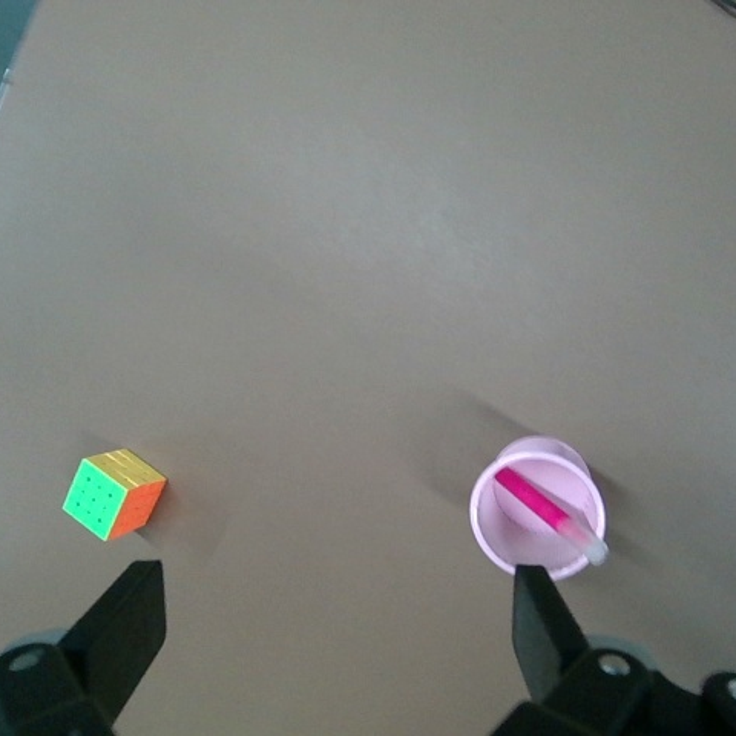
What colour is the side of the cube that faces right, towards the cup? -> It is orange.
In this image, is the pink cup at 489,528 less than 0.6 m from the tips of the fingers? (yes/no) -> Yes
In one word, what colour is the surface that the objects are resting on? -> Grey
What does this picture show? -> A robot gripper's two black fingers are above a plain surface with a colourful puzzle cube on the left and a pale pink cup holding a bright pink marker-like object on the right.
